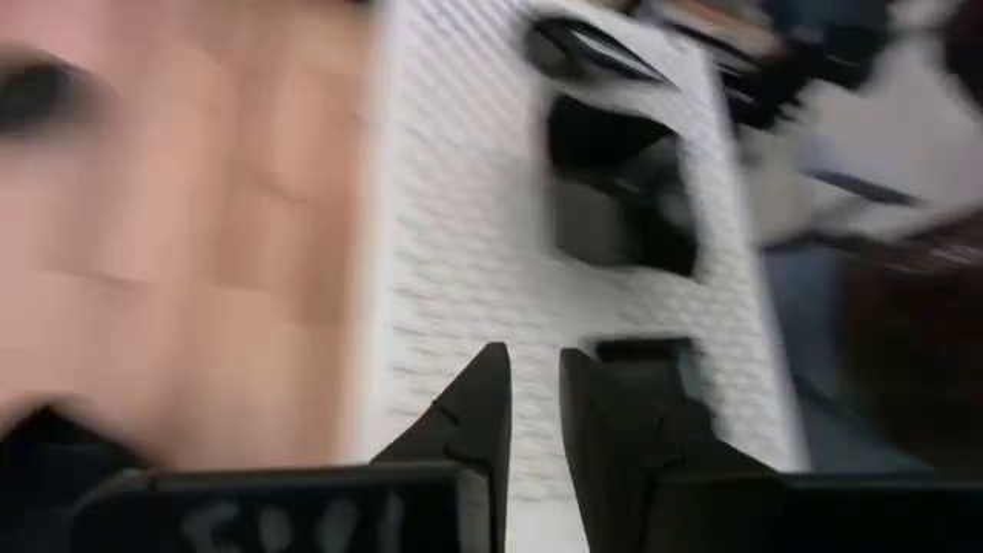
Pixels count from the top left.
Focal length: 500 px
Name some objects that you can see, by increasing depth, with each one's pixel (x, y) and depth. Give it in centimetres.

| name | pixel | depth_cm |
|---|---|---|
| black oval object | [565, 48] | 28.3 |
| black oval object | [34, 92] | 30.8 |

